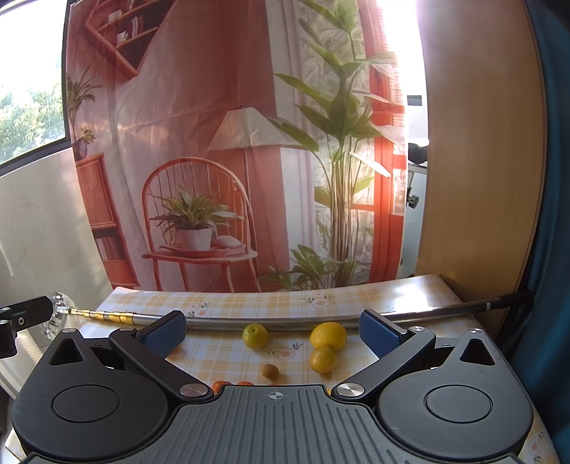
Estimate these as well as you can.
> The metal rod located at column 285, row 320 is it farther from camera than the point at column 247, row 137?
No.
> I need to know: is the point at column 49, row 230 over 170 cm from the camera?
No.
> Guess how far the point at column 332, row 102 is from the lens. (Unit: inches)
26.2 in from the camera.
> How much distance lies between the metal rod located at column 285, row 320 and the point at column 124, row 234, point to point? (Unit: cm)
They're about 78.5 cm apart.
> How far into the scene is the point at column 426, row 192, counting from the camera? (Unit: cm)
Looks like 59.7 cm.
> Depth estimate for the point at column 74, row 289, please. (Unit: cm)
115.1 cm, roughly.
